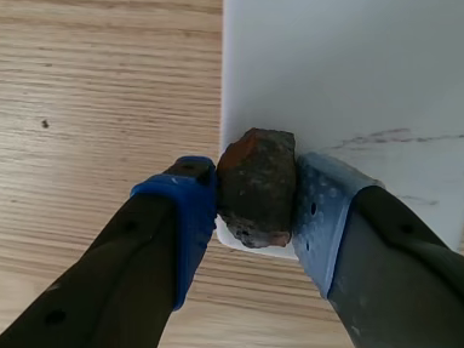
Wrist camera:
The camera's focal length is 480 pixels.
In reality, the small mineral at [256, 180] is 2.1 centimetres wide.
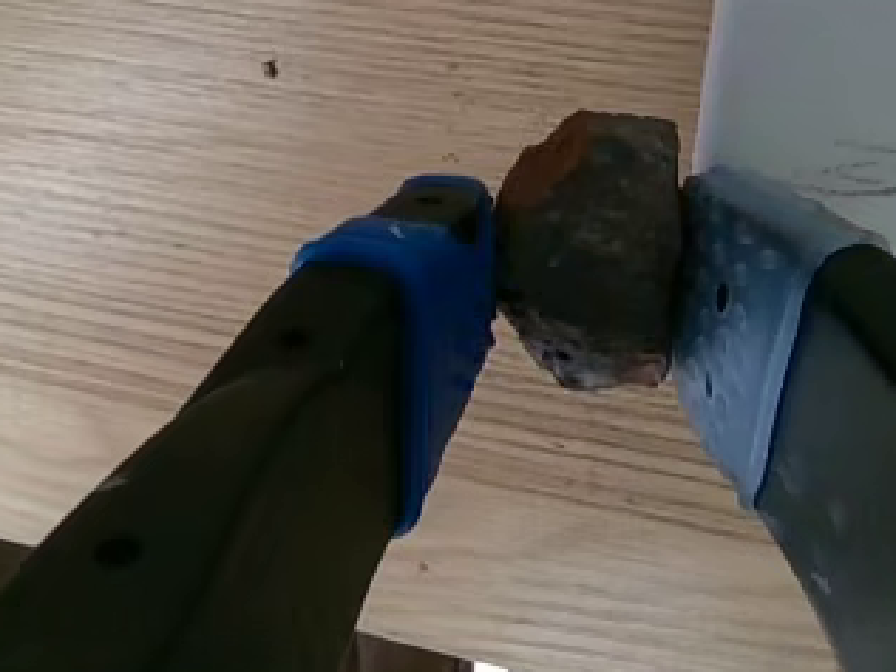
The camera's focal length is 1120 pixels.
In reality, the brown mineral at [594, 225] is 2.1 centimetres wide.
